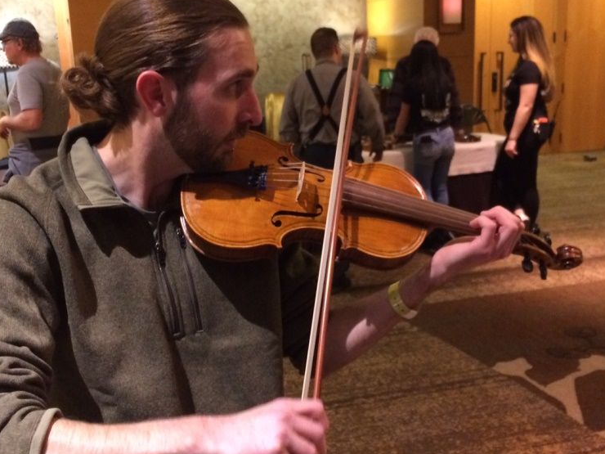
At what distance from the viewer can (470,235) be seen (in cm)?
134

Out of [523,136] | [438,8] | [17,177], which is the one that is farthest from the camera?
[438,8]

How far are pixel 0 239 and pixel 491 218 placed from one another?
2.69 ft

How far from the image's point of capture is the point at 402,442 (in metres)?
2.66

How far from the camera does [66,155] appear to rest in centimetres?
98

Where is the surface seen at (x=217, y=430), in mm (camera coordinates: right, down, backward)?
(-80, 190, -712)

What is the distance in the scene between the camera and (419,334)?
3659 mm

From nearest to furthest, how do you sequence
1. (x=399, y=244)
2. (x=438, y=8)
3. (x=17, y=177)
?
(x=17, y=177) → (x=399, y=244) → (x=438, y=8)

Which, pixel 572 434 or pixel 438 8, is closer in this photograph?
pixel 572 434

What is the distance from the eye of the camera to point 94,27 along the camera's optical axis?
4.31 metres

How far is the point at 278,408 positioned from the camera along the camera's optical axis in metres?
0.72

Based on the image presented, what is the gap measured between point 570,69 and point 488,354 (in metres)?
6.58

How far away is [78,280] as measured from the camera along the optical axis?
0.91m

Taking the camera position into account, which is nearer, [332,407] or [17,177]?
[17,177]

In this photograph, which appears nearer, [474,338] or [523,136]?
[474,338]

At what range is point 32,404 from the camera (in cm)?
75

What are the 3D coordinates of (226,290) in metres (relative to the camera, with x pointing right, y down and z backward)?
(-0.10, 0.08, -1.01)

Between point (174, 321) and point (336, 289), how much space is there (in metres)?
3.46

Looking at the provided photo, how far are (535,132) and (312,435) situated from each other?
4.33m

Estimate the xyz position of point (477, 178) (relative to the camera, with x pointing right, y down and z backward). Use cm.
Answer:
(122, -34, -537)

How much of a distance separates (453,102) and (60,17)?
2.83 m

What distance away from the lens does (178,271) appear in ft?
3.25

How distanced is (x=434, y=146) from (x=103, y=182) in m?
4.03
